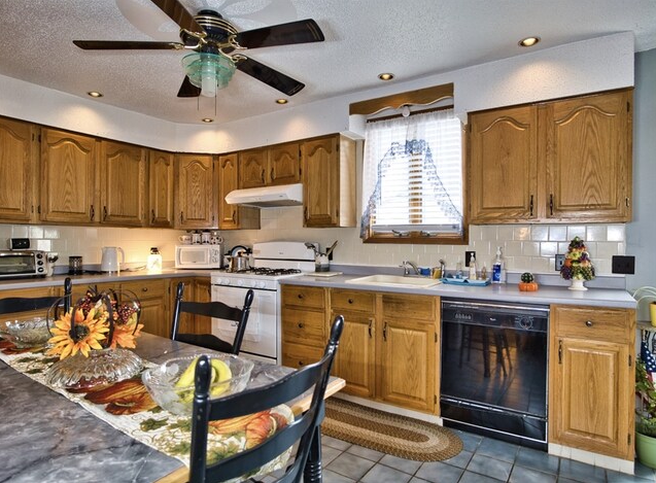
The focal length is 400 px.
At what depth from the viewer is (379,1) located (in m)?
2.09

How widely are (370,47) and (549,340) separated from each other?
6.79 ft

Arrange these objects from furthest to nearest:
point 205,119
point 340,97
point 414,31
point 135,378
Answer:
point 205,119, point 340,97, point 414,31, point 135,378

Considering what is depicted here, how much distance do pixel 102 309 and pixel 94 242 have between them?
307 cm

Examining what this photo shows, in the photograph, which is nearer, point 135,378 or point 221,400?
point 221,400

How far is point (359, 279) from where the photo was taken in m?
3.19

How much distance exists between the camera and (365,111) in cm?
336

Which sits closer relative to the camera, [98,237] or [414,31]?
[414,31]

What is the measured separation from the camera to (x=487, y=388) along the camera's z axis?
8.01 feet

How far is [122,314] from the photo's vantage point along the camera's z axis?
4.54ft

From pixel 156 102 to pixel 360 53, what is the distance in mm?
2041

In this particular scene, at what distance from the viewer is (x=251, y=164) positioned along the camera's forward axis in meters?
4.05

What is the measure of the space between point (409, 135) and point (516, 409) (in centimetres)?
219

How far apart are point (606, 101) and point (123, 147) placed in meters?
3.89

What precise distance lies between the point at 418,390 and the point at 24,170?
3413 millimetres

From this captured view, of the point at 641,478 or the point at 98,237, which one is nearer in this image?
the point at 641,478

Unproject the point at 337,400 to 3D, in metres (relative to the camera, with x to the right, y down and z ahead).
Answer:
(0.07, 1.20, 3.05)

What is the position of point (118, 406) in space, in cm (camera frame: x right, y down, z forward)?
(-55, 43, 106)

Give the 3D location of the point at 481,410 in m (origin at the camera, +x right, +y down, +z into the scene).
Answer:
(0.94, 1.03, 2.47)

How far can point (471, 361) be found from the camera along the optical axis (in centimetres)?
249

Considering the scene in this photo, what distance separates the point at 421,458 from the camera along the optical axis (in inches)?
88.3

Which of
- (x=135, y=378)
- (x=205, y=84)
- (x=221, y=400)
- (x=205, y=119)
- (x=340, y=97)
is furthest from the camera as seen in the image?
(x=205, y=119)

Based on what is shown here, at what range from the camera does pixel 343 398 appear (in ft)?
9.97
